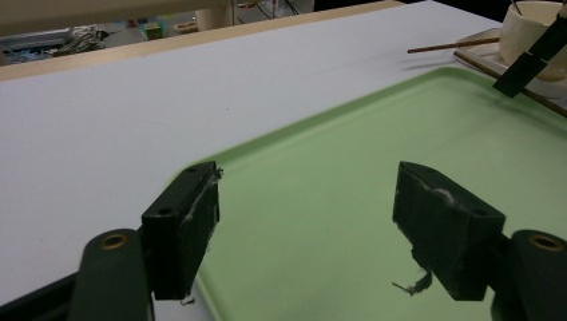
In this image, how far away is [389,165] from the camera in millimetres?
242

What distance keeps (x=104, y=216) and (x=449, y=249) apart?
20.5cm

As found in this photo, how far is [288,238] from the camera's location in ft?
0.615

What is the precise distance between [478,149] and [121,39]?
1.966 m

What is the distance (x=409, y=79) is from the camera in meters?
0.333

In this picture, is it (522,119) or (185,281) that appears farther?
(522,119)

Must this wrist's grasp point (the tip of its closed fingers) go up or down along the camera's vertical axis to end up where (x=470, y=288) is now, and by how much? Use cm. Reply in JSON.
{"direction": "down", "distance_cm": 2.4}

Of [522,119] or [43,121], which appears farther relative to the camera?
[522,119]

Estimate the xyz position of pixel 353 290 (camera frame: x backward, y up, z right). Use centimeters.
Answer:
(-16.5, -7.4, 4.0)

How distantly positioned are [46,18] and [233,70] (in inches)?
34.26

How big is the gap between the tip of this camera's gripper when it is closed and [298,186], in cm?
10.7

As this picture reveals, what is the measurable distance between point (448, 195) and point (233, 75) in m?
0.305

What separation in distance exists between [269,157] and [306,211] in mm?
61

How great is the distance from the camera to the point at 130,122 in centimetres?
27.0

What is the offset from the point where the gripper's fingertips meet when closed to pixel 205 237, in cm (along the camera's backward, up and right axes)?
(2.6, -1.6, -3.3)

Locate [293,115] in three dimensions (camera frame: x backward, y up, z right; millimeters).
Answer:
(-289, 45, 10)

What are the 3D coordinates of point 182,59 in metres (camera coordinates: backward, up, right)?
(-0.366, 0.128, -0.128)

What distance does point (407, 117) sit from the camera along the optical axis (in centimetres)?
29.5

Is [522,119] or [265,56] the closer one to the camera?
[522,119]

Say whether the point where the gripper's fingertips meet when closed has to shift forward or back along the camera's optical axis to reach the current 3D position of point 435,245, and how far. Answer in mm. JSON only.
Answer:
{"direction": "back", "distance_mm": 34}

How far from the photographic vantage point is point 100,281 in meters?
0.054

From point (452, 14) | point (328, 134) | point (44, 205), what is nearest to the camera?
point (44, 205)

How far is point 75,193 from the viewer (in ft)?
0.683

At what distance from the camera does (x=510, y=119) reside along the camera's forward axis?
300 millimetres

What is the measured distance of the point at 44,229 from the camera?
18.6cm

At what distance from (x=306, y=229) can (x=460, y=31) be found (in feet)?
1.606

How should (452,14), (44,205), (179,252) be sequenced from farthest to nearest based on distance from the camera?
1. (452,14)
2. (44,205)
3. (179,252)
